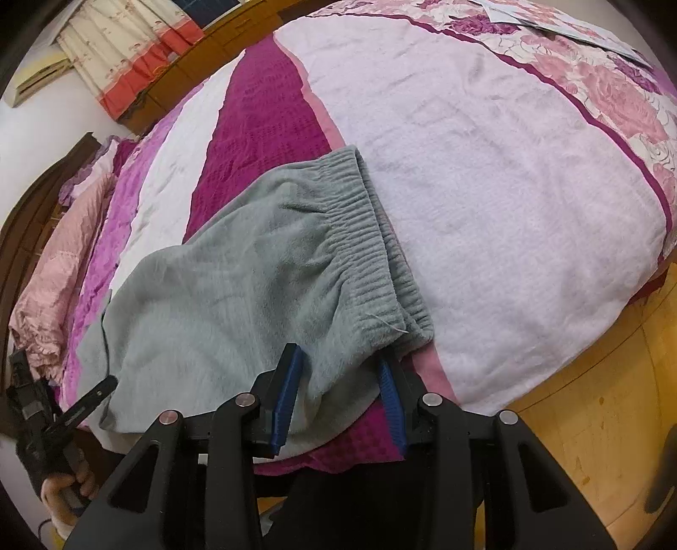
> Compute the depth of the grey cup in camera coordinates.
I'd need a view that shows the grey cup, and this one doesn't.
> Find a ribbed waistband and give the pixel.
(372, 245)
